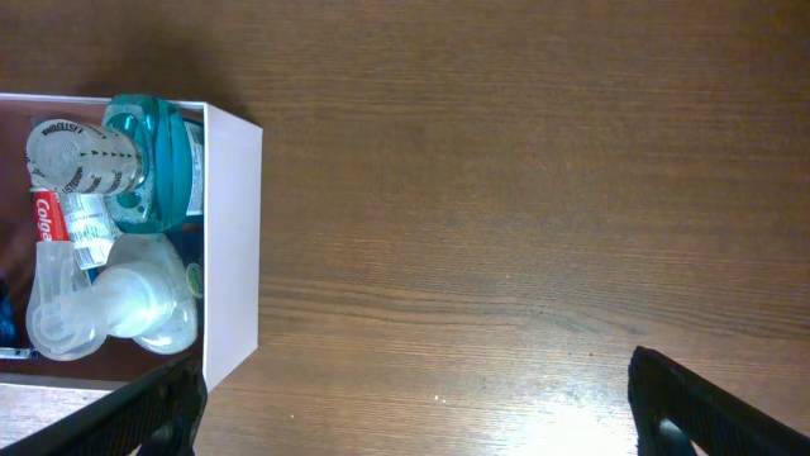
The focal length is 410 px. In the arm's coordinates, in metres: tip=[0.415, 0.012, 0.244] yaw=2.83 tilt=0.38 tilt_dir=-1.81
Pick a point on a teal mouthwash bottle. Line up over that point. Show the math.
Teal mouthwash bottle: pixel (128, 158)
Where the gripper would land: (411, 254)
Offset right in the image ≈ -0.138 m
Offset up in the image ≈ 0.063 m
Image right, in the arm's axes = (cos(yaw), sin(yaw)) = (cos(2.83), sin(2.83)) = (-0.952, 0.307)
Image up, in the arm's axes = (-sin(yaw), cos(yaw)) = (-0.307, -0.952)
Move = offset right × image right + offset up × image up = -0.138 × (-0.952, 0.307) + 0.063 × (-0.307, -0.952) = (0.112, -0.102) m
New position = tip + move = (0.415, 0.012) + (0.112, -0.102) = (0.527, -0.090) m
Length of the move = √(0.112² + (-0.102)²) = 0.151 m
Lined up to begin with (within 0.02 m)? 0.151 ≥ 0.02, so no
